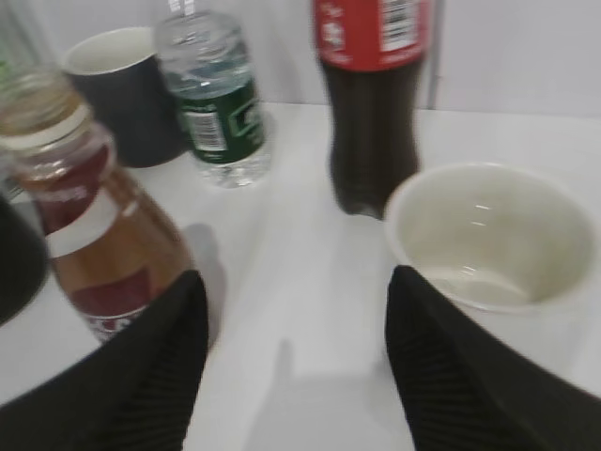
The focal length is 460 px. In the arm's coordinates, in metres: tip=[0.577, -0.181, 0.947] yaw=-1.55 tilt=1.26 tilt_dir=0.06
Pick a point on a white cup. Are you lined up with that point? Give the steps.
White cup: at (488, 236)
Where the gripper would land if lowered straight down: below the picture
Error right in the picture ≈ 0.087 m
Error up in the picture ≈ 0.084 m
Picture right, in the arm's axes = (cos(yaw), sin(yaw)) = (cos(-1.55), sin(-1.55)) = (0.021, -1.000)
Picture up, in the arm's axes = (-sin(yaw), cos(yaw)) = (1.000, 0.021)
Move = error right × picture right + error up × picture up = 0.087 × (0.021, -1.000) + 0.084 × (1.000, 0.021) = (0.086, -0.085) m
Goal = tip + move = (0.577, -0.181) + (0.086, -0.085) = (0.663, -0.266) m
Distance to move = √(0.086² + (-0.085)²) = 0.121 m
Lined up (within 0.02 m)? 0.121 ≥ 0.02, so no
